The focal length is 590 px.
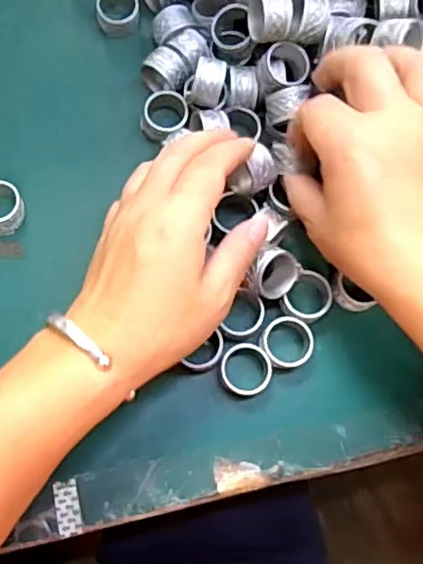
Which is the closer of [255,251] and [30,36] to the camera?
[255,251]

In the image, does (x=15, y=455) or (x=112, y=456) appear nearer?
(x=15, y=455)

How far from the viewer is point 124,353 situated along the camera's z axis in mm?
263

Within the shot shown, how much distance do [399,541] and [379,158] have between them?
0.53 metres

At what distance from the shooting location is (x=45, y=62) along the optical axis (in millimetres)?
384

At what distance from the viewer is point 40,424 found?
25.1cm

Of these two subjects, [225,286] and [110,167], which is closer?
[225,286]

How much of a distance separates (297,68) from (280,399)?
19.6 cm

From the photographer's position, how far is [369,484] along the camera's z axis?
68.2 centimetres

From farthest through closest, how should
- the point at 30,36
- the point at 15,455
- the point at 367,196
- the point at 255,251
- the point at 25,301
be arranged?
the point at 30,36 > the point at 25,301 > the point at 255,251 > the point at 367,196 > the point at 15,455

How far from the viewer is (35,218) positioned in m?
0.36

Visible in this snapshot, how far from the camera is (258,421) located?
0.33 m

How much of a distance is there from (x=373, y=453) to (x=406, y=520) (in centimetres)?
38.4

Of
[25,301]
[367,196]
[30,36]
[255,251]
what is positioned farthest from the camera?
[30,36]

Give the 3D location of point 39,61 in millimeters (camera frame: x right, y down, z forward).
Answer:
(-114, -145, 384)

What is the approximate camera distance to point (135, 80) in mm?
385

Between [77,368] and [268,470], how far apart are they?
0.13m

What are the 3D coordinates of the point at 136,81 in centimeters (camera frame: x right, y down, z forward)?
(-5.0, -13.0, 38.5)

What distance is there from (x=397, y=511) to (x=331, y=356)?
405 mm

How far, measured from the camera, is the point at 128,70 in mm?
387

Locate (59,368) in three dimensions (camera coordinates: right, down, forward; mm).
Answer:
(-68, 39, 259)

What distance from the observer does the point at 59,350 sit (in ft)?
0.86

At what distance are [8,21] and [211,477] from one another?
32.0 centimetres
